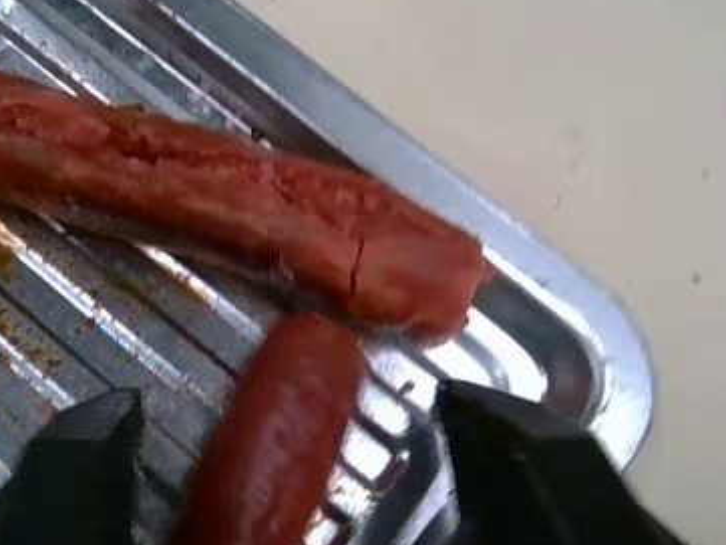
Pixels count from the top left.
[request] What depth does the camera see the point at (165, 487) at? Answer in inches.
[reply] 4.4
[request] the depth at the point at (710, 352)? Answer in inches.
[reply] 5.7
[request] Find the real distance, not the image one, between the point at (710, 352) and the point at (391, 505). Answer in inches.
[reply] 2.5
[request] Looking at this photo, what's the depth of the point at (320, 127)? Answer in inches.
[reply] 5.3
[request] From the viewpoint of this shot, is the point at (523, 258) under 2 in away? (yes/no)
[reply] No.
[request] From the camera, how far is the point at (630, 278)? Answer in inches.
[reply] 5.7
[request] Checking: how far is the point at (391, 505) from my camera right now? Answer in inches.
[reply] 4.7
